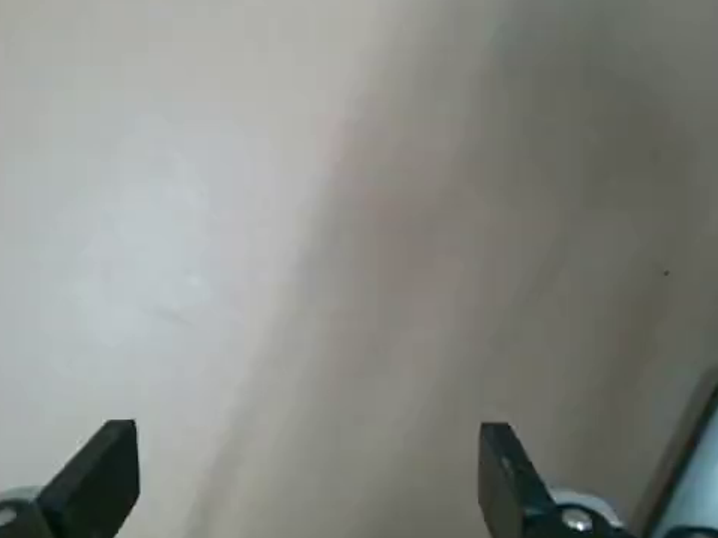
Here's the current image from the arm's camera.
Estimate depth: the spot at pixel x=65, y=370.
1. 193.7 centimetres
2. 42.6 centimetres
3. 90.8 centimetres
2.
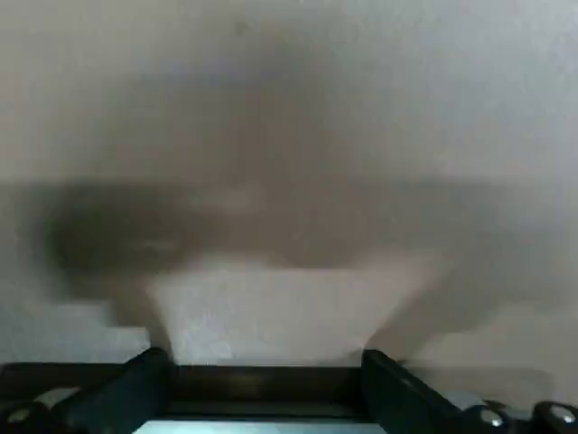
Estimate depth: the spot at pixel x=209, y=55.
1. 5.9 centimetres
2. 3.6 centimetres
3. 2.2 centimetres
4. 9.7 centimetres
4.
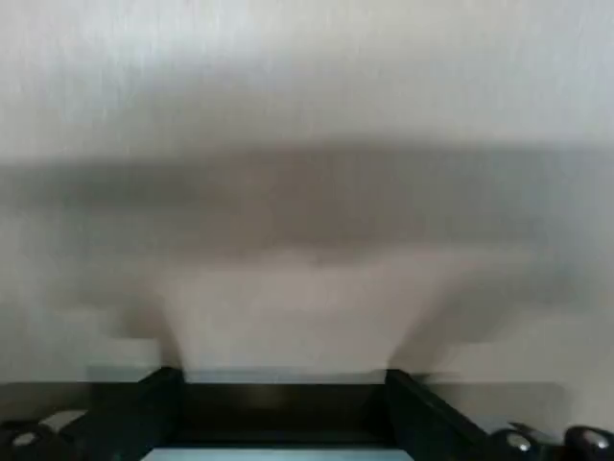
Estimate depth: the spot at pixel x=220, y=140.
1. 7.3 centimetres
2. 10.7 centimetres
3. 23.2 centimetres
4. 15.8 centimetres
2.
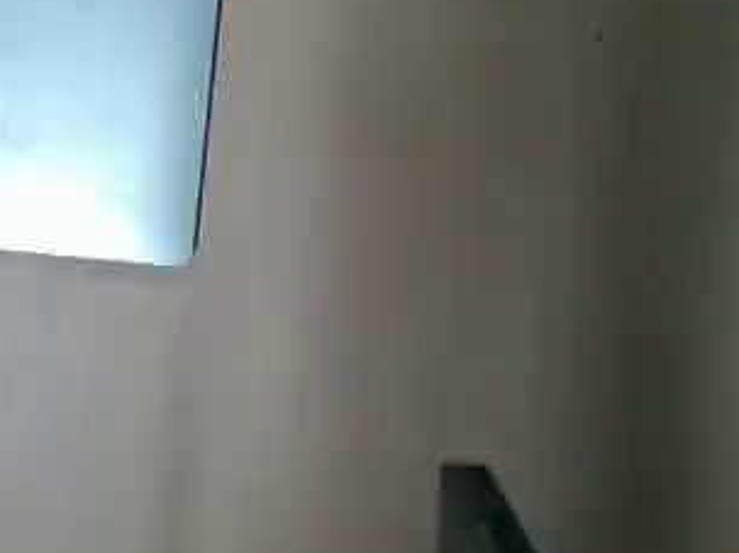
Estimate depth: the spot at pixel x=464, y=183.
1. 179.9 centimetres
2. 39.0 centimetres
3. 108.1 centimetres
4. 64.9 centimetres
4.
